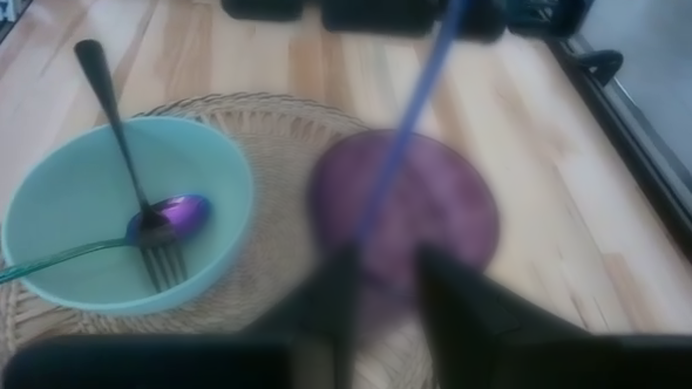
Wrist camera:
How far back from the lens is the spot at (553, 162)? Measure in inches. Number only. 17.3
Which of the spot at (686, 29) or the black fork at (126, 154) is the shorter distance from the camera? black fork at (126, 154)
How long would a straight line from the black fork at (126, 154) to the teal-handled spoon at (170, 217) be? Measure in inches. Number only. 2.2
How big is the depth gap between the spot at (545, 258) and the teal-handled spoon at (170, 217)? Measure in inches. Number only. 2.7
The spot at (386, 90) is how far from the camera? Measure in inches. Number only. 18.8
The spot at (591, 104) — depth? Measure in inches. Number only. 20.0
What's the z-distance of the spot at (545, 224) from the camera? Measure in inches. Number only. 15.1
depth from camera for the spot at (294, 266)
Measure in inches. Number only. 12.5
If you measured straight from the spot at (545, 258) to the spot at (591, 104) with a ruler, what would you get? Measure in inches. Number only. 10.9
